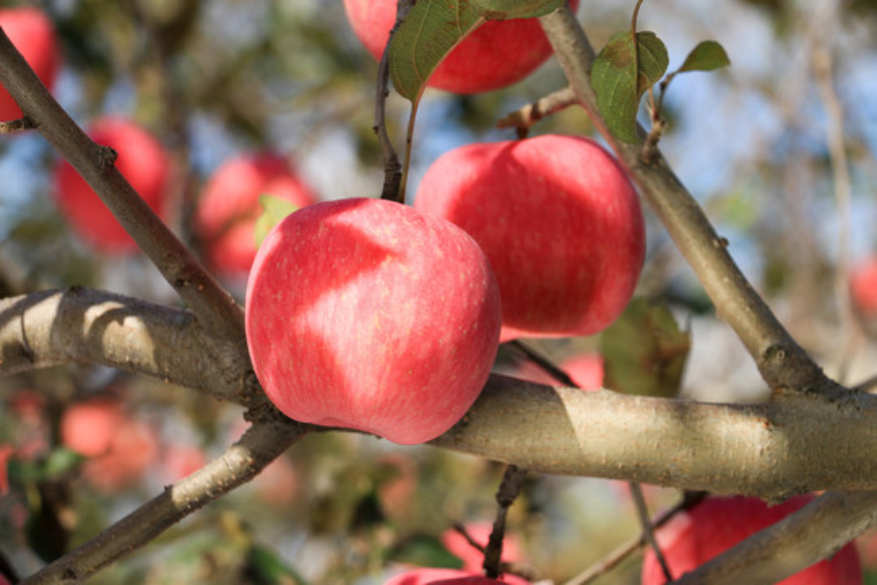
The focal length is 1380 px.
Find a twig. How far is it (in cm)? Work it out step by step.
Pixel: (692, 231)
Edges: (543, 17), (806, 390)
Size in pixels = √((806 − 543)² + (390 − 17)²) = 456 px
Physical size ≈ 16.6 cm
Depth = focal length × physical size / size in pixels = 1380 × 16.6 / 456 = 50.2 cm
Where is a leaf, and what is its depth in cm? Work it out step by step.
Pixel: (627, 78)
Edges: (613, 134), (642, 31)
Size in pixels = √((642 − 613)² + (134 − 31)²) = 107 px
Physical size ≈ 3.6 cm
Depth = focal length × physical size / size in pixels = 1380 × 3.6 / 107 = 46.4 cm
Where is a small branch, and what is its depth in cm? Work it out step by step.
Pixel: (499, 522)
Edges: (488, 576), (514, 465)
Size in pixels = √((514 − 488)² + (576 − 465)²) = 114 px
Physical size ≈ 4.1 cm
Depth = focal length × physical size / size in pixels = 1380 × 4.1 / 114 = 49.6 cm
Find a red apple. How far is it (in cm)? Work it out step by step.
Pixel: (371, 319)
Edges: (254, 270), (491, 364)
Size in pixels = √((491 − 254)² + (364 − 270)²) = 255 px
Physical size ≈ 8.1 cm
Depth = focal length × physical size / size in pixels = 1380 × 8.1 / 255 = 43.8 cm
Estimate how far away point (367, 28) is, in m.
0.558
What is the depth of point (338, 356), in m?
0.431
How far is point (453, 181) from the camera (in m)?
0.549
